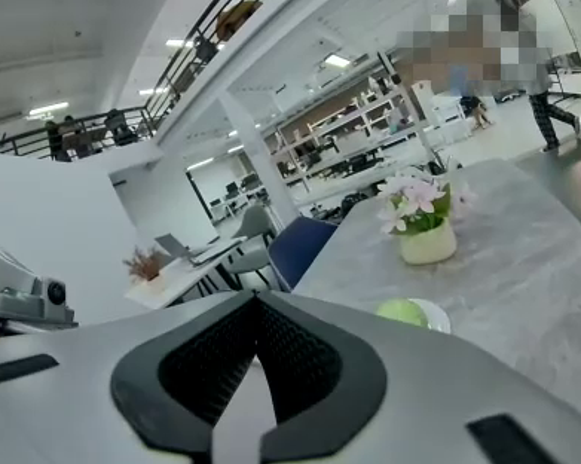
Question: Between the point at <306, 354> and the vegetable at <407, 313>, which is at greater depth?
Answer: the vegetable at <407, 313>

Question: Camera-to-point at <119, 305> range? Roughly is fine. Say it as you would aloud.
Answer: two hundred nineteen centimetres

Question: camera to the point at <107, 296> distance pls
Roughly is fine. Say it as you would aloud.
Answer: two hundred nine centimetres

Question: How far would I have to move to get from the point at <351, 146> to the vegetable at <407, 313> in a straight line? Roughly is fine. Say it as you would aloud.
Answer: two hundred forty-two centimetres

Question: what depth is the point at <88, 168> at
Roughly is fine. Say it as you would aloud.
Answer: two hundred four centimetres

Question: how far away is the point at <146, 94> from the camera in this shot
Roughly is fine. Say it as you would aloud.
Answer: four hundred twenty-six centimetres

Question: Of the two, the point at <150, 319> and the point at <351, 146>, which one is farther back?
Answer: the point at <351, 146>

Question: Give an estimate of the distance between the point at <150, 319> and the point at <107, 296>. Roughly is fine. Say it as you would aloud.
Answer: two hundred ninety-two centimetres

